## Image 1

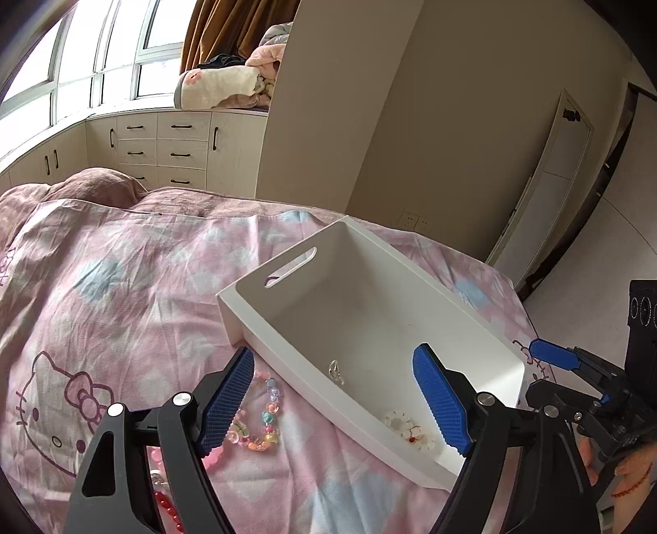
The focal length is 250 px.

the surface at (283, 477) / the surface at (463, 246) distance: 136 cm
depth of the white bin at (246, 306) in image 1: 20 cm
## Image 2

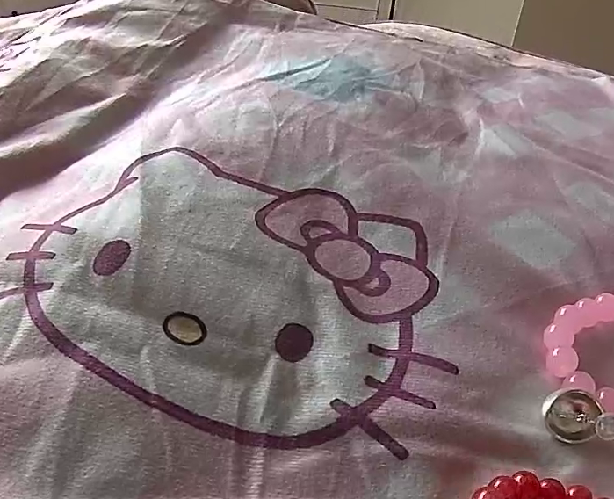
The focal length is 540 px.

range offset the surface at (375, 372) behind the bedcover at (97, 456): 3 cm
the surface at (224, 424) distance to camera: 15 cm
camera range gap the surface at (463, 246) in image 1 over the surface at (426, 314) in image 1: 95 cm
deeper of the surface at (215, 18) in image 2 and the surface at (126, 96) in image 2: the surface at (215, 18) in image 2
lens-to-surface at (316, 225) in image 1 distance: 41 cm
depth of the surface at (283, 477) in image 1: 18 cm
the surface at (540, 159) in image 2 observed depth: 30 cm
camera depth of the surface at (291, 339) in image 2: 18 cm
